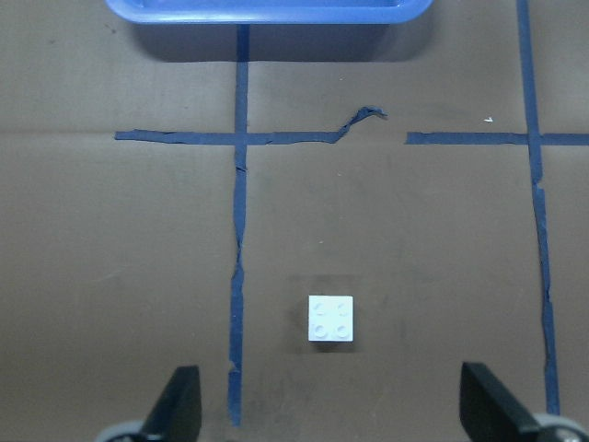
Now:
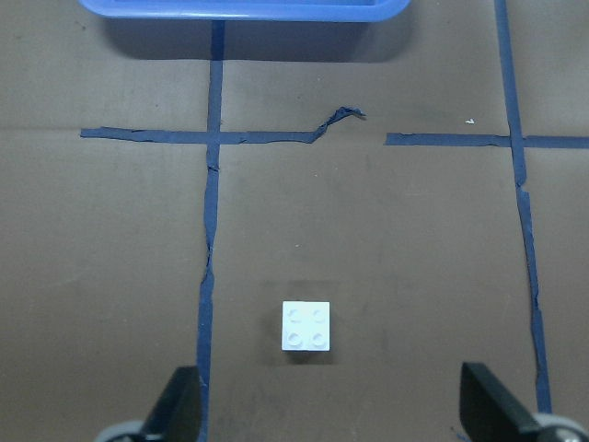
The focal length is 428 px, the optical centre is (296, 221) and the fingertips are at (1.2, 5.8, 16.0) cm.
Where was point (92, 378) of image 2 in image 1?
[135, 365]
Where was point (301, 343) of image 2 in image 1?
[326, 334]
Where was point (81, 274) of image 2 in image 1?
[121, 270]
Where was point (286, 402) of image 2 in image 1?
[312, 387]
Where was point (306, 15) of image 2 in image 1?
[329, 17]
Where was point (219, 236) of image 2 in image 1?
[248, 233]
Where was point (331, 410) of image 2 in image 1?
[354, 394]
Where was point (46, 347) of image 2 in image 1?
[92, 337]
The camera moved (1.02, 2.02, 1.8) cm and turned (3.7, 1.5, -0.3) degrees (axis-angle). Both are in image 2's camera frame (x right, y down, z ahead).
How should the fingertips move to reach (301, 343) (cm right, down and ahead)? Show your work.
Same point in image 1: (326, 334)
Lens distortion: small
With the camera's turn undone = (326, 334) rotated by (-3.7, -1.5, 0.3) degrees = (315, 364)
Parallax in y = 364 - 343 = 21 px
Pixels from centre = 364 - 221 = 143 px
Depth = (focal length * move down - pixels from centre * move ahead) / parallax = (428 * 2.02 - 143 * 1.8) / 21 = (864.56 - 257.4) / 21 = 607.16 / 21 = 28.9 cm
Right of the camera = (x - centre x) * depth / focal length = (301 - 296) * 28.9 / 428 = 0.3 cm
Down from the camera = (y - centre y) * depth / focal length = (343 - 221) * 28.9 / 428 = 8.2 cm
From the fingertips = (right, down, depth) - fingertips = (0.3, 8.2, 28.9) - (1.2, 5.8, 16.0) = (-0.9, 2.4, 12.9) cm
Between the fingers? no
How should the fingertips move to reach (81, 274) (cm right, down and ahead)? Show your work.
Same point in image 1: (121, 270)
Lens distortion: small
With the camera's turn undone = (121, 270) rotated by (-3.7, -1.5, 0.3) degrees = (106, 298)
Parallax in x = 106 - 81 = 25 px
Pixels from centre = 106 - 296 = -190 px
Depth = (focal length * move right - pixels from centre * move ahead) / parallax = (428 * 1.02 - (-190) * 1.8) / 25 = (436.56 - (-342)) / 25 = 778.56 / 25 = 31.1 cm
Right of the camera = (x - centre x) * depth / focal length = (81 - 296) * 31.1 / 428 = -15.6 cm
Down from the camera = (y - centre y) * depth / focal length = (274 - 221) * 31.1 / 428 = 3.9 cm
From the fingertips = (right, down, depth) - fingertips = (-15.6, 3.9, 31.1) - (1.2, 5.8, 16.0) = (-16.8, -1.9, 15.1) cm
Between the fingers? no
